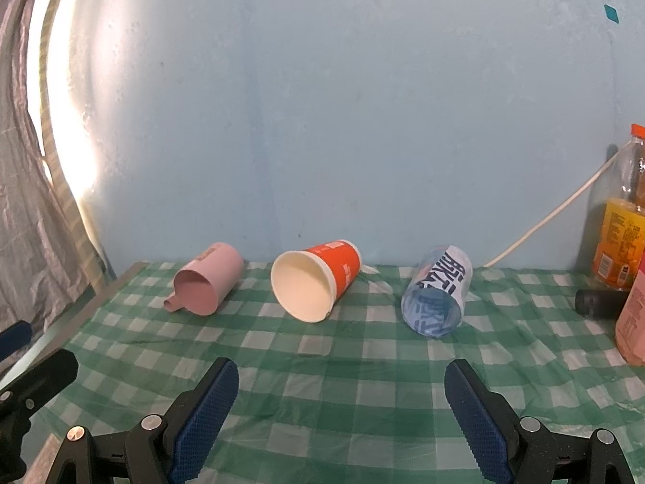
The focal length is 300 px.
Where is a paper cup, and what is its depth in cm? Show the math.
Pixel: (309, 279)
Opposite edges: (284, 252), (341, 293)
Size in the image = √((341 − 284)² + (293 − 252)²) = 70 px
Actual size ≈ 8.1 cm
Depth = focal length × actual size / size in the image = 300 × 8.1 / 70 = 34.7 cm
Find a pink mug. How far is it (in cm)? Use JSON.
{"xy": [208, 277], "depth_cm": 34.9}
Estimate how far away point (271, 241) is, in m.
0.483
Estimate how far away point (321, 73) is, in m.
0.328
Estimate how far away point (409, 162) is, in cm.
37.8
